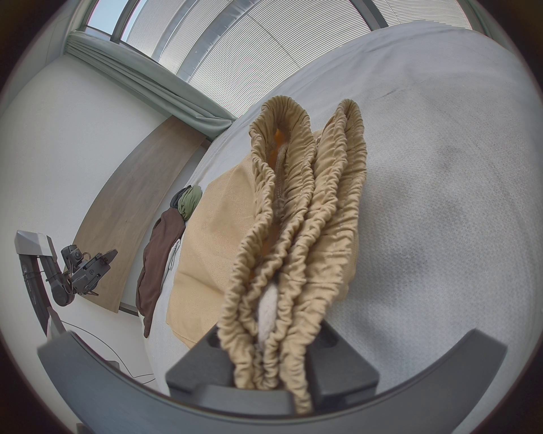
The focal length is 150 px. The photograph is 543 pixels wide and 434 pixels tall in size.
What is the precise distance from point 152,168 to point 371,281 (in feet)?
3.997

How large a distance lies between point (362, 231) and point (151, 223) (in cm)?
105.3

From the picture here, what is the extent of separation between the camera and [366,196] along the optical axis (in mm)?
81

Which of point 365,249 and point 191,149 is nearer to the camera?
point 365,249

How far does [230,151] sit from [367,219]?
1.449 ft

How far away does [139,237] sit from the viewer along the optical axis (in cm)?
68.4

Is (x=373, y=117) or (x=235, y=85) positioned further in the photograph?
(x=235, y=85)

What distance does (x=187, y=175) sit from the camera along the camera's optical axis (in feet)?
3.307

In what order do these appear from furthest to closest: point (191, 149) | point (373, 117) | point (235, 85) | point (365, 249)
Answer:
point (191, 149) > point (235, 85) > point (373, 117) > point (365, 249)

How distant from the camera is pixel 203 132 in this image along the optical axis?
1095mm

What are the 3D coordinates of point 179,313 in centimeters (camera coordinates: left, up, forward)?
(9.5, -9.9, 11.9)

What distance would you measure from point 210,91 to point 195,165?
24.52 inches

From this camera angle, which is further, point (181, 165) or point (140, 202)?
point (181, 165)

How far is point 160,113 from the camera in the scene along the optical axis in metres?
0.921

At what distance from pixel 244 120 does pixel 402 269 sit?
80.4cm

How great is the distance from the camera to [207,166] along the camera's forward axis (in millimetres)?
563

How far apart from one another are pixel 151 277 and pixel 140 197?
0.691m

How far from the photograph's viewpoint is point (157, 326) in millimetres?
231

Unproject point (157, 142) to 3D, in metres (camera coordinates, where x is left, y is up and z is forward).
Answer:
(0.864, 0.565, 0.862)

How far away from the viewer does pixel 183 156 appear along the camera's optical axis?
101.2 cm

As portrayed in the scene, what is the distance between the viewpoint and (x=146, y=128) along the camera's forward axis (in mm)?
827

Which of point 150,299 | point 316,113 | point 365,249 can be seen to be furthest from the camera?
point 150,299

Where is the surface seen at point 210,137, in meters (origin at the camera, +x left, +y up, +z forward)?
(0.544, 0.719, 1.159)
